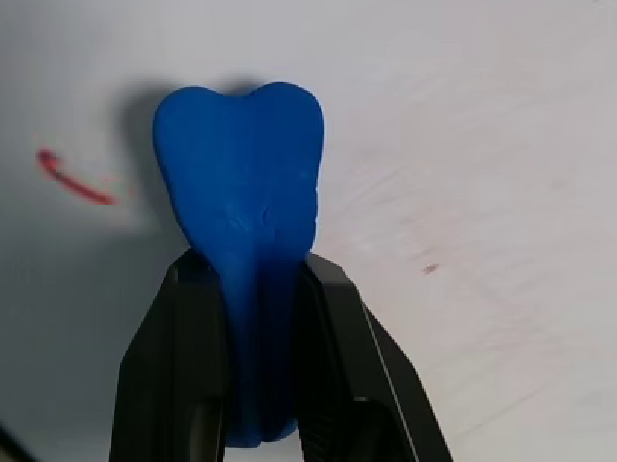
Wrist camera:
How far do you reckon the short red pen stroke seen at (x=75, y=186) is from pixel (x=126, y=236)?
Approximately 0.017 meters.
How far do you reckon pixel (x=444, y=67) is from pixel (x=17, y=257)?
Approximately 0.107 meters.
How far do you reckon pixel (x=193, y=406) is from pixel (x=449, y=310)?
Approximately 0.081 meters.
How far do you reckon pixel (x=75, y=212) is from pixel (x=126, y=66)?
Approximately 0.036 meters.
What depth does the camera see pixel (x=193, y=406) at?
Approximately 0.077 meters.
